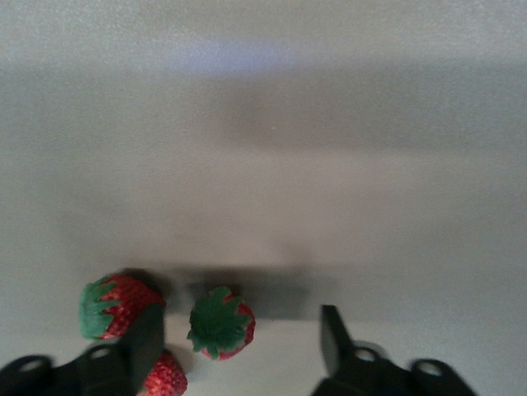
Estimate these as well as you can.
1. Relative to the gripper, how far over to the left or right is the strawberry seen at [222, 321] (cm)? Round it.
Left 1 cm.
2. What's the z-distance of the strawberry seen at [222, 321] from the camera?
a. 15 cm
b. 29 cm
a.
